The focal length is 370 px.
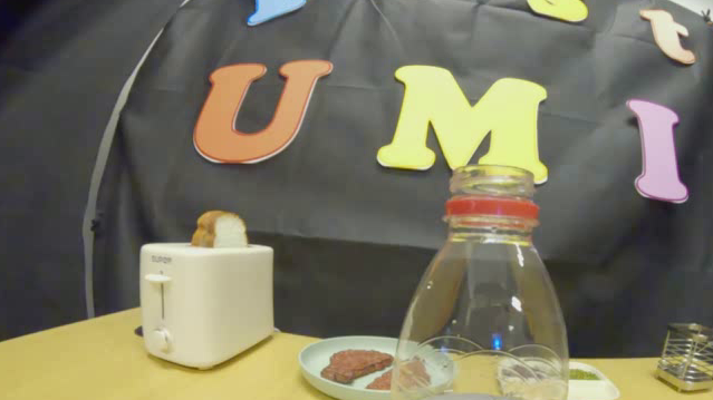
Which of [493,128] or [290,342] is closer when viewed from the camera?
[290,342]

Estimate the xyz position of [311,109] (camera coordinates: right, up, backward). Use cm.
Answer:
(-10.5, 22.5, -77.5)

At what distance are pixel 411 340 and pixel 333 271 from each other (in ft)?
1.87

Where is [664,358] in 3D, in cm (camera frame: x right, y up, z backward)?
(44.8, -25.4, -34.7)

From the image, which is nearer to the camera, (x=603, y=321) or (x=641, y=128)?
(x=603, y=321)

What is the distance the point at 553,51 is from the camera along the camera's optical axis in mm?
775

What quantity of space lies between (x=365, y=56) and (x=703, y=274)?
3.295 feet

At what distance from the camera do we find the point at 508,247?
0.10 meters

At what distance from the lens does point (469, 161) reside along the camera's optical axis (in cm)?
70.2

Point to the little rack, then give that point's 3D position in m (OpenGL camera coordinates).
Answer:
(690, 354), at (0.456, -0.229, -0.304)

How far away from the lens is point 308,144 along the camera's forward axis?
747mm

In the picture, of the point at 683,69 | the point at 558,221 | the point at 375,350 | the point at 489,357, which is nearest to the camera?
the point at 489,357

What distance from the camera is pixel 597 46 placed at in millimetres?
767

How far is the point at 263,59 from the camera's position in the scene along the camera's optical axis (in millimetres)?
847

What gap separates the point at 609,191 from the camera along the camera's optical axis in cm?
64.3

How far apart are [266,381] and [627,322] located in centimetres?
70.9

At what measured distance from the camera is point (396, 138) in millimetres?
731

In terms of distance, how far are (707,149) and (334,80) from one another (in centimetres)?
96.0

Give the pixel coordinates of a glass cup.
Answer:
(533, 378)
